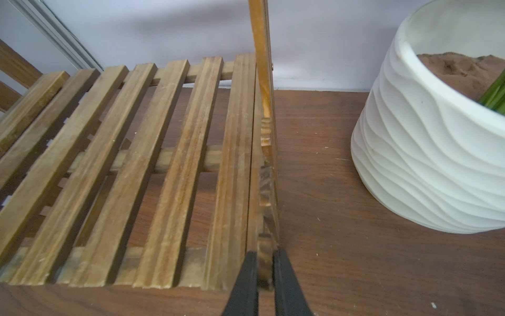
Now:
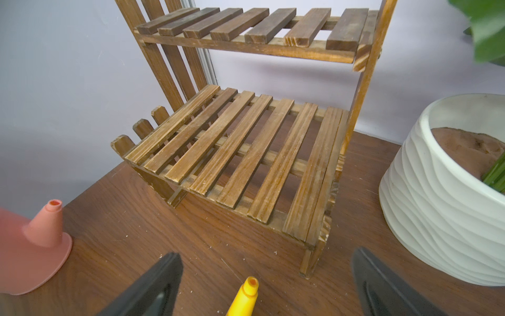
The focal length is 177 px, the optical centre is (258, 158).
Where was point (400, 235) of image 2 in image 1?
[392, 206]
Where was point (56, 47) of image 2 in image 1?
out of view
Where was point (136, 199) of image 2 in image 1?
out of view
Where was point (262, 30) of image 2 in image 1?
out of view
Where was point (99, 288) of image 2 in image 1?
out of view
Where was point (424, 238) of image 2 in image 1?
[424, 206]
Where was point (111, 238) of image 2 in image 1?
out of view
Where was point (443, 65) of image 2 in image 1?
out of view
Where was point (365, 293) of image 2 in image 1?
on the gripper
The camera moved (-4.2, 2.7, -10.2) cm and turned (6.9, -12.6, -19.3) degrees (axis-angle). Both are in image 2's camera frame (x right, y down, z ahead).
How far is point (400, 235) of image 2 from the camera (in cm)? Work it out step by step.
In image 1: (392, 206)
Lens distortion: small, but non-square pixels can throw off triangulation
Depth by eye ≈ 27.1 cm
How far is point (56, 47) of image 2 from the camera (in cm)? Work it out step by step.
In image 1: out of view, so can't triangulate
Depth by eye ≈ 35.5 cm
